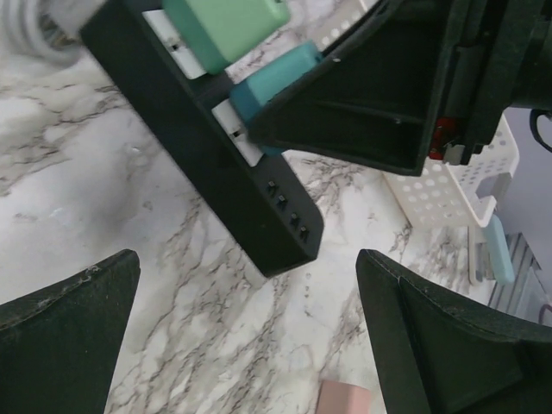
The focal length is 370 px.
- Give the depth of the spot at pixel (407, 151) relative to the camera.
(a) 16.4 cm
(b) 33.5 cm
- (a) 16.4 cm
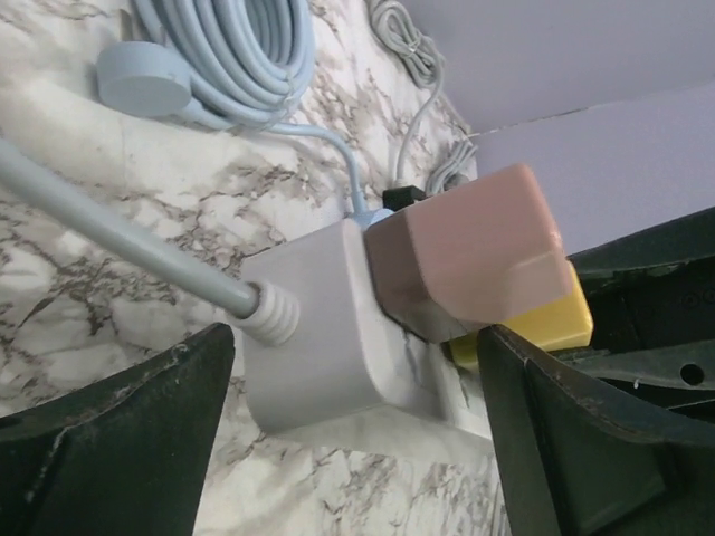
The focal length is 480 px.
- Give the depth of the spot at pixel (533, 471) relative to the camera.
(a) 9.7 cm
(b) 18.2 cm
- (a) 9.7 cm
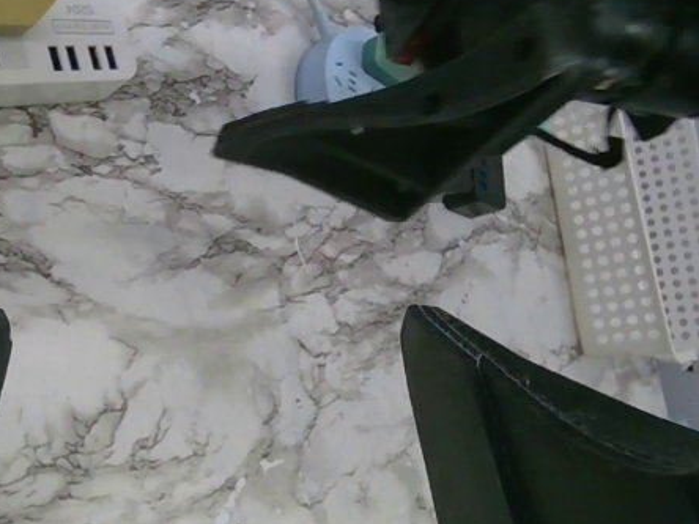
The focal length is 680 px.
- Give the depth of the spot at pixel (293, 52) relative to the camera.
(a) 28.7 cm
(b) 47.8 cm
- (b) 47.8 cm
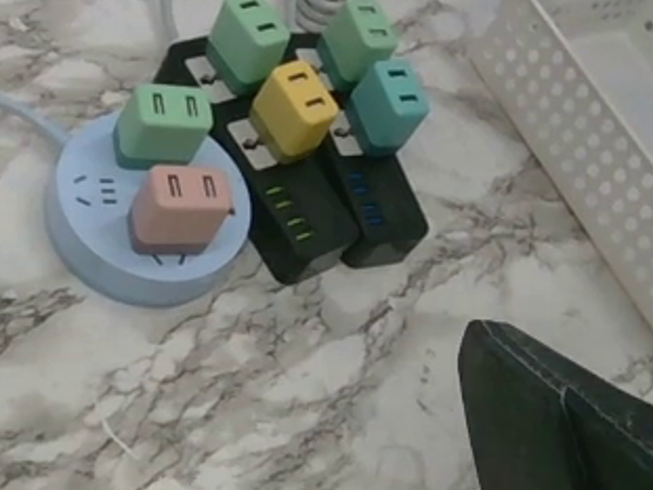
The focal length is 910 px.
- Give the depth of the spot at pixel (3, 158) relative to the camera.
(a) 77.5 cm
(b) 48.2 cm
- (b) 48.2 cm
